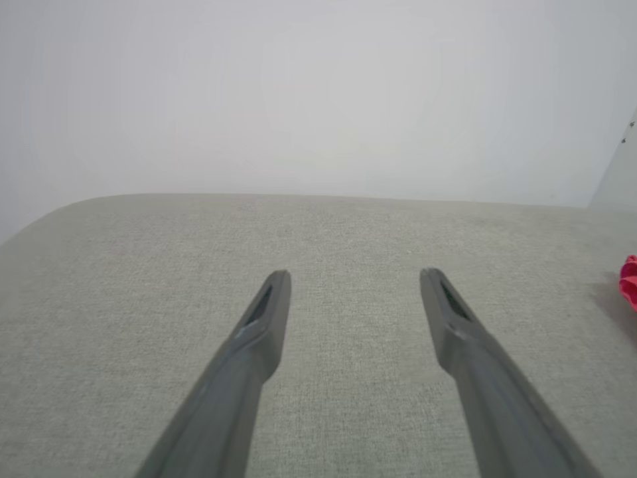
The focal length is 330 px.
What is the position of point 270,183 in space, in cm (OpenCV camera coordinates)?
(-9.0, -10.4, 62.1)

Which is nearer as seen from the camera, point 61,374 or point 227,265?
point 61,374

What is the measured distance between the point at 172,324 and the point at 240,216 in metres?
0.150

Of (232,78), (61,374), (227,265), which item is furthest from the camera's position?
(232,78)

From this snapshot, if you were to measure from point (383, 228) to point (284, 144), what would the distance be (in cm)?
31.7

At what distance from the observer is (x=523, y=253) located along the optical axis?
11.83 inches

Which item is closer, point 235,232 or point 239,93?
point 235,232

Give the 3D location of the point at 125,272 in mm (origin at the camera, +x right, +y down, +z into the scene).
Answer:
(-162, 28, 292)

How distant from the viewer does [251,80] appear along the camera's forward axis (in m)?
0.528

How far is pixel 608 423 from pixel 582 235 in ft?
0.773

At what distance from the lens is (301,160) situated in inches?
23.57

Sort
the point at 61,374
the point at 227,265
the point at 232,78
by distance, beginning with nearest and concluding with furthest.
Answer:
the point at 61,374
the point at 227,265
the point at 232,78

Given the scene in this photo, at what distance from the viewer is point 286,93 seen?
539 mm

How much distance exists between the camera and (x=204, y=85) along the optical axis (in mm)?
530

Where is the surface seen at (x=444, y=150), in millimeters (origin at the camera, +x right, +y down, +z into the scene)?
(239, -170, 596)

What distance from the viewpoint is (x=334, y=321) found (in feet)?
0.783

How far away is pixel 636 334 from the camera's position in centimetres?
21.9

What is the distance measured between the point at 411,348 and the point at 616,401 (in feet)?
0.438

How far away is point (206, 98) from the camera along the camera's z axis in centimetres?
54.1

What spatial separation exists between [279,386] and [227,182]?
0.479 meters

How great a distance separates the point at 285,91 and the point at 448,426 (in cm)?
51.7

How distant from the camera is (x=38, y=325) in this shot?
24.8cm
